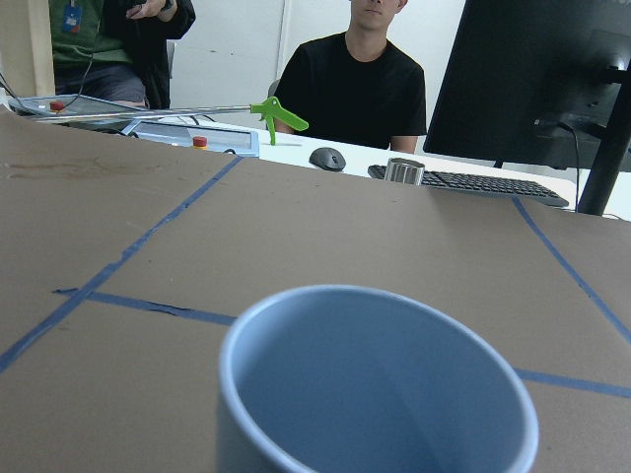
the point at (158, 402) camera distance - 0.228 metres.
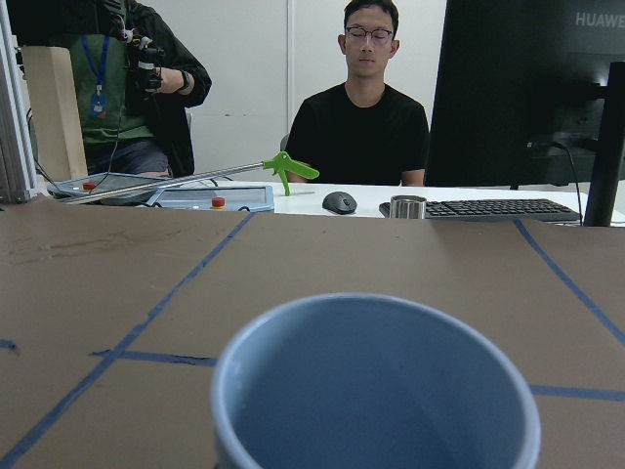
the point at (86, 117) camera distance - 1.639 metres.
